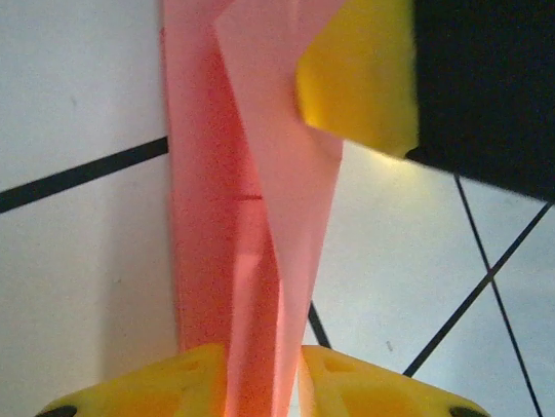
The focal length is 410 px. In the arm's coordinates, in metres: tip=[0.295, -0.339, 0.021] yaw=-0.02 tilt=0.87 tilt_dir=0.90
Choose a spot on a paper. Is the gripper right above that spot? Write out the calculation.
Paper: pixel (255, 173)
Where the gripper would land: (246, 360)
Error right in the picture: about 0.001 m
Error up in the picture: about 0.047 m
Picture right, in the arm's axes = (cos(yaw), sin(yaw)) = (cos(-0.02), sin(-0.02)) = (1.000, -0.020)
Picture up, in the arm's axes = (-sin(yaw), cos(yaw)) = (0.020, 1.000)
Move = error right * picture right + error up * picture up = 0.001 * (1.000, -0.020) + 0.047 * (0.020, 1.000) = (0.002, 0.047) m
Target = tip + move = (0.295, -0.339) + (0.002, 0.047) = (0.297, -0.292) m
Length of the move = sqrt(0.002^2 + 0.047^2) = 0.047 m
Lined up (within 0.02 m)? 0.047 >= 0.02, so no
